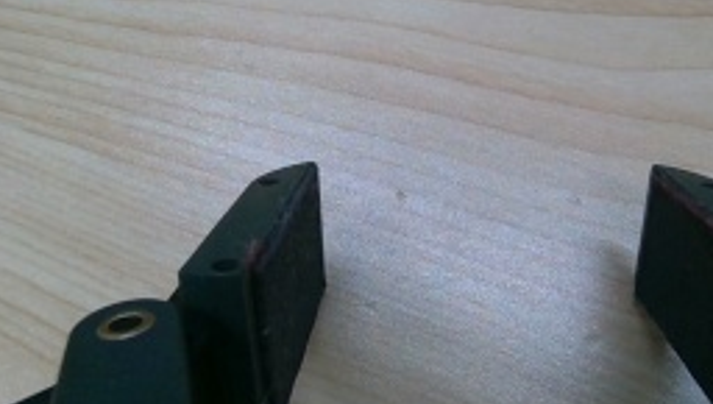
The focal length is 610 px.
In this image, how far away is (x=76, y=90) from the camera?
0.142m

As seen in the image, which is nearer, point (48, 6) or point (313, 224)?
point (313, 224)

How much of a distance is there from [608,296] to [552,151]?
1.26 inches

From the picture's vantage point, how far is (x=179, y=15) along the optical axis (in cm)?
14.9

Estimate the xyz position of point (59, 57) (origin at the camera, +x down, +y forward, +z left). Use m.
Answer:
(-0.033, 0.147, 0.067)

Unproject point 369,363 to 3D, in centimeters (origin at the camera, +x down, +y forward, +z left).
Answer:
(2.8, 10.7, -0.3)

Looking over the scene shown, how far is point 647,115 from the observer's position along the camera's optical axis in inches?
4.83

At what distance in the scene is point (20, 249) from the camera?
126mm

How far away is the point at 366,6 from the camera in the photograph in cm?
14.4

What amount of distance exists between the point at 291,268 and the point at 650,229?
0.054m

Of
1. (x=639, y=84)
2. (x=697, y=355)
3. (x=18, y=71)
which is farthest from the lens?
(x=18, y=71)

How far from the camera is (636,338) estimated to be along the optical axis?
0.103 m

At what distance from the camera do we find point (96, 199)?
0.424 ft

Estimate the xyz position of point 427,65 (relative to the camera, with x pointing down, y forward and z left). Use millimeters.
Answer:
(-31, 134, -16)

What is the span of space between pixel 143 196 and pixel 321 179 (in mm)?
36

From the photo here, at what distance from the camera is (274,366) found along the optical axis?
7.4cm

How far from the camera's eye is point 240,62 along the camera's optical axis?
14.0 cm

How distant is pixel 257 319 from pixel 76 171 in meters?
0.080

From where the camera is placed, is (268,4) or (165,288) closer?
(165,288)

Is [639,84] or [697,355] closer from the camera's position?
[697,355]

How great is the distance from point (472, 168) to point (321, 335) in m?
0.044

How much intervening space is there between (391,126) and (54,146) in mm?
71

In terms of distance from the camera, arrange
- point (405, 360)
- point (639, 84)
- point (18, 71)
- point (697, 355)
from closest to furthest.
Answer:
point (697, 355), point (405, 360), point (639, 84), point (18, 71)
